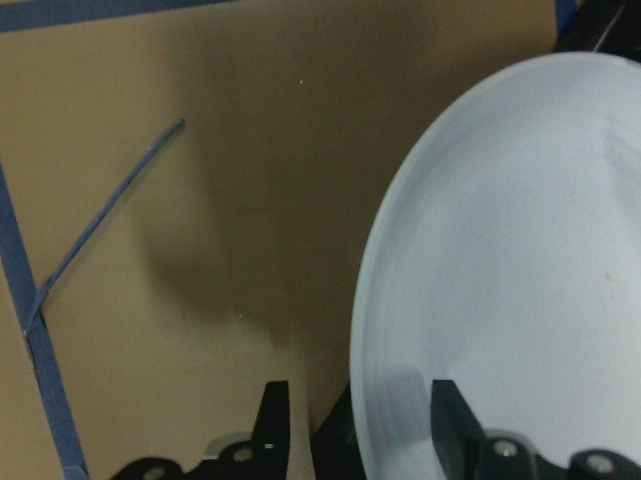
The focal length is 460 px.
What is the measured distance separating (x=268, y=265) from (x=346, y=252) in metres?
0.033

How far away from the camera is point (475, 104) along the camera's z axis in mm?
160

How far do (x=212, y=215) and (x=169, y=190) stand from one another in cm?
1.9

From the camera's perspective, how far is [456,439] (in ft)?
0.410

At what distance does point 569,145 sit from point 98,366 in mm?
202

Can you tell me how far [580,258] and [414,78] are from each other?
99 millimetres

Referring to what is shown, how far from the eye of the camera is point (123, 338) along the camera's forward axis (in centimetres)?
18.2

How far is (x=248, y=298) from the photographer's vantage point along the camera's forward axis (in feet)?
0.615

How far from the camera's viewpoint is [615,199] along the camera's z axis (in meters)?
0.186

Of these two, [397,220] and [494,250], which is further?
[494,250]

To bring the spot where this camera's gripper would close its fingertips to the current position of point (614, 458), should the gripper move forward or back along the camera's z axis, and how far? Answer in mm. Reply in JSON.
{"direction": "back", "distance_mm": 58}

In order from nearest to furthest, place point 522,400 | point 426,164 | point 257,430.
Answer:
point 257,430
point 426,164
point 522,400

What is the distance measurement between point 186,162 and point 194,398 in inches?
3.76

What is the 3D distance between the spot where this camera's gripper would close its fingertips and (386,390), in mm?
12

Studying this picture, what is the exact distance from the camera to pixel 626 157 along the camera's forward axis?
0.592ft

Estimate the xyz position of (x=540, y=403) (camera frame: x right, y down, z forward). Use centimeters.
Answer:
(8.6, 6.6, 18.5)

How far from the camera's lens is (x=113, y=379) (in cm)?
18.3

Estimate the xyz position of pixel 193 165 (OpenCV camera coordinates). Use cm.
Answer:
(-5.0, -2.8, 17.8)

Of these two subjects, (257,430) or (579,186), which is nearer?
(257,430)

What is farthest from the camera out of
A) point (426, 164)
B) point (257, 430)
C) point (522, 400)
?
point (522, 400)

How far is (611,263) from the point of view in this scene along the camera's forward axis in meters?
0.189

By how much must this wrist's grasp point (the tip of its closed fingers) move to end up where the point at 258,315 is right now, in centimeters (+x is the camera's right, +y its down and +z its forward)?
(-3.9, -2.7, 2.9)

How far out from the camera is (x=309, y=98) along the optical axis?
181 millimetres

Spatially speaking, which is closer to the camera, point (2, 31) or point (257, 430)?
point (257, 430)

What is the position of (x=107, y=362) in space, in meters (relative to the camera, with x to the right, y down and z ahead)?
(-0.085, 0.049, 0.182)

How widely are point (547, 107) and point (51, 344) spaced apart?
20.7 cm

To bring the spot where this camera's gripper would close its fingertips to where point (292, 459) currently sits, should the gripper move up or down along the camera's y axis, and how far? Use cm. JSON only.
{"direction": "down", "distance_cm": 3.9}
